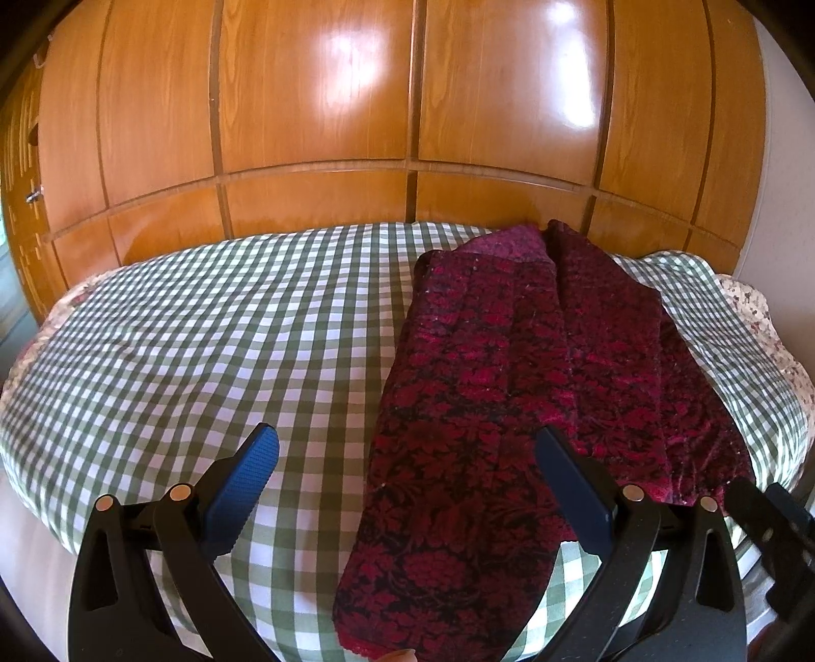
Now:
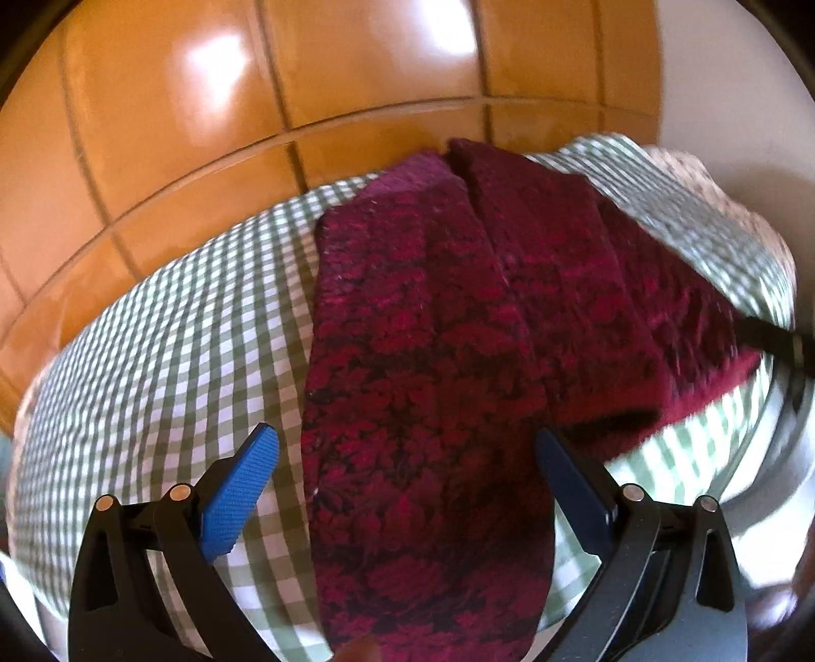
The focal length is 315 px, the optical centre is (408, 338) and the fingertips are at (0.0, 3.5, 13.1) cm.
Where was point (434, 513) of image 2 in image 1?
[473, 526]
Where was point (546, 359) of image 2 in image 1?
[583, 442]
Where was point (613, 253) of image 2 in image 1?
[659, 373]
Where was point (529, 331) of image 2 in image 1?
[577, 417]
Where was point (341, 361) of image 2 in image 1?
[429, 391]
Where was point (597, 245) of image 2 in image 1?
[649, 361]
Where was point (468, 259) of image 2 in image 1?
[545, 343]
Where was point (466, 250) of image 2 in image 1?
[546, 335]
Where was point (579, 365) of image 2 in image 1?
[605, 455]
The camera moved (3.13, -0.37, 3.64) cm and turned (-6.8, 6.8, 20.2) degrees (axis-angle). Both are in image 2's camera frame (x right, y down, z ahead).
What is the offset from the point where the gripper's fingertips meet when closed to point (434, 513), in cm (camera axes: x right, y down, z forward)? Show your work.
Same point in image 1: (473, 526)
Lens distortion: too large to triangulate
Depth ~ 10.0 cm
Right of the camera ~ 0.9 cm
Down from the camera ~ 6.3 cm
From the fingertips = (right, down, depth) - fingertips = (0.9, 6.3, 10.0) - (0.0, 3.5, 13.1) = (0.9, 2.8, -3.1) cm
Would the fingertips close on that exact spot? no
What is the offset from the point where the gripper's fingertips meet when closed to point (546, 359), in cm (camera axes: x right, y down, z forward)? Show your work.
Same point in image 1: (583, 442)
Lens distortion: too large to triangulate
Depth ~ 14.5 cm
Right of the camera ~ 6.9 cm
Down from the camera ~ 1.0 cm
From the fingertips = (right, down, depth) - fingertips = (6.9, 1.0, 14.5) - (0.0, 3.5, 13.1) = (6.9, -2.5, 1.4) cm
Would the fingertips close on that exact spot? no
